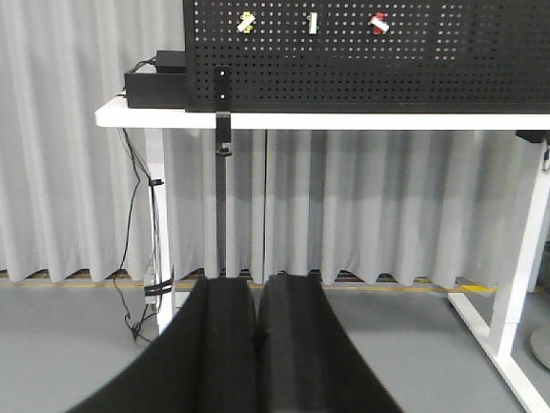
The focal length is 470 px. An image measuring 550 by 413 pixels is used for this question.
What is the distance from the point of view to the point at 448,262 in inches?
73.80

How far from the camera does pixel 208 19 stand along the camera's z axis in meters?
0.876

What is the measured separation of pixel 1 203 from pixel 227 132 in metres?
1.210

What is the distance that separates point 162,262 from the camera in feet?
4.337

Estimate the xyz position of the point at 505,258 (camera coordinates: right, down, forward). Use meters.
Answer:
(0.695, 0.154, 1.465)

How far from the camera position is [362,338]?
64.53 inches

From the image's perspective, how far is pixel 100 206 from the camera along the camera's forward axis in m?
1.756

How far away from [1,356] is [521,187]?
1.633 metres

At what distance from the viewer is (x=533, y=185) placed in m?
1.310

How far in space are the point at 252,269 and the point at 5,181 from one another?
97.1 centimetres

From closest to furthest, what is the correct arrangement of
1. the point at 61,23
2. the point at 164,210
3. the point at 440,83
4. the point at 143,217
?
the point at 440,83, the point at 164,210, the point at 61,23, the point at 143,217

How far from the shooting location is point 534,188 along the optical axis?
1311mm

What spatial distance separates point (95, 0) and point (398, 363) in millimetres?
1526

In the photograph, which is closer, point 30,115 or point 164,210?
point 164,210

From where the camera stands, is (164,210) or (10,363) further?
(10,363)

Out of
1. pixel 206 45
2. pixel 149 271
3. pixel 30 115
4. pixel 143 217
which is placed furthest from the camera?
pixel 143 217

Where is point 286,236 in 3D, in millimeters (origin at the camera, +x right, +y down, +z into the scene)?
(44, 115, 1837)

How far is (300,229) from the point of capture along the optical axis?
5.887 ft

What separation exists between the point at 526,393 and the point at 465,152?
79.0cm

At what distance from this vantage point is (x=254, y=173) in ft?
5.578

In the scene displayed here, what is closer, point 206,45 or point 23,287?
point 206,45

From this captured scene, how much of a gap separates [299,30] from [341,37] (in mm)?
83

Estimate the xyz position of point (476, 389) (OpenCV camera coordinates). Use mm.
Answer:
(592, 540, 1445)
